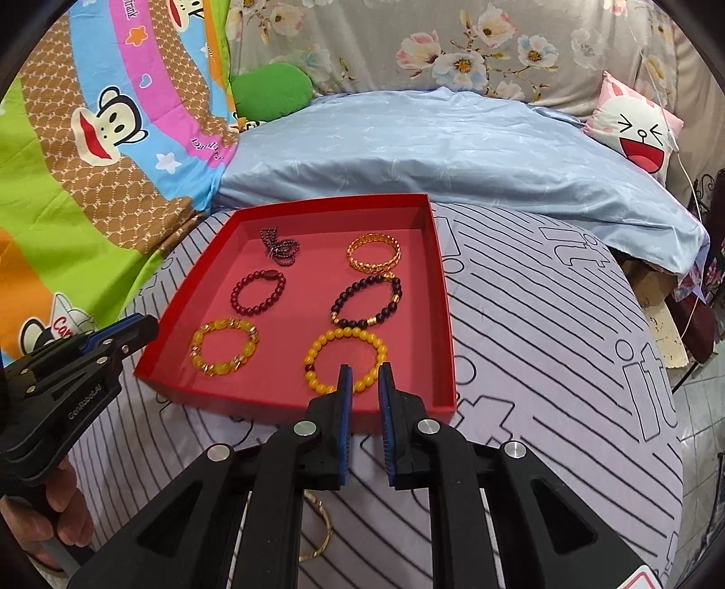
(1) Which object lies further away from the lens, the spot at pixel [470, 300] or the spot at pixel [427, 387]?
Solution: The spot at pixel [470, 300]
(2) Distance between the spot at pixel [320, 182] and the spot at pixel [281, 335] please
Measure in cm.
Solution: About 32.5 cm
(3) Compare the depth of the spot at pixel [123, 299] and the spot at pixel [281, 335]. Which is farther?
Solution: The spot at pixel [123, 299]
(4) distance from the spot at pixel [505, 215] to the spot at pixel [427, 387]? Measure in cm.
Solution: About 26.8 cm
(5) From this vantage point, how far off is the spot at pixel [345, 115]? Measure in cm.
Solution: About 69.3 cm
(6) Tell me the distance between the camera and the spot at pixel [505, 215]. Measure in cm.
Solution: About 33.0 cm
